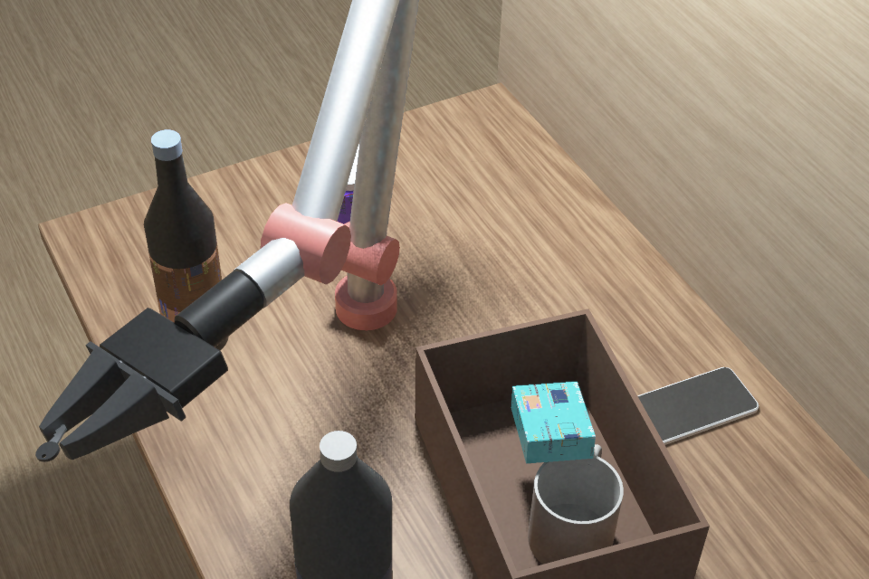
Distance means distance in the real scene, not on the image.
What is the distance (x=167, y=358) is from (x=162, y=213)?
0.341 m

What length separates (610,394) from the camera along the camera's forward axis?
1422 millimetres

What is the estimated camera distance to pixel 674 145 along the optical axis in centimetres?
157.6

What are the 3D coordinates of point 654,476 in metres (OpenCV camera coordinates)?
(0.226, 0.191, 1.345)

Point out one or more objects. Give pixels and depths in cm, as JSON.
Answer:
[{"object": "mug", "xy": [575, 501], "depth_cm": 139.9}, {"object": "phone", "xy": [698, 404], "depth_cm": 150.2}]

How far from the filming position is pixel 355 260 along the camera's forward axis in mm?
1515

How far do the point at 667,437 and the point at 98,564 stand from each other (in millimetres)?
1019

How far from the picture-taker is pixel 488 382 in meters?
1.476

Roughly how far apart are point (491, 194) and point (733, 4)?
1.574ft

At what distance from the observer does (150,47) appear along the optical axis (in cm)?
303.5

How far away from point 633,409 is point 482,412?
200 millimetres

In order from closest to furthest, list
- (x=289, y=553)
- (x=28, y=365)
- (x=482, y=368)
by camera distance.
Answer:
(x=289, y=553), (x=482, y=368), (x=28, y=365)

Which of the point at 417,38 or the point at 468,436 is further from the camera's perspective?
the point at 417,38

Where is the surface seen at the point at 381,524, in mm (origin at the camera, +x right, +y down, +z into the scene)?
(-45, 198, 1108)

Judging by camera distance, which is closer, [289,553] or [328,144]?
[328,144]

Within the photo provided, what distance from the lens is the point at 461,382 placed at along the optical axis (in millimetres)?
1461

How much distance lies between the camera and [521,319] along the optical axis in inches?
63.09

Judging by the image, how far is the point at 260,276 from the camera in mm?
1149
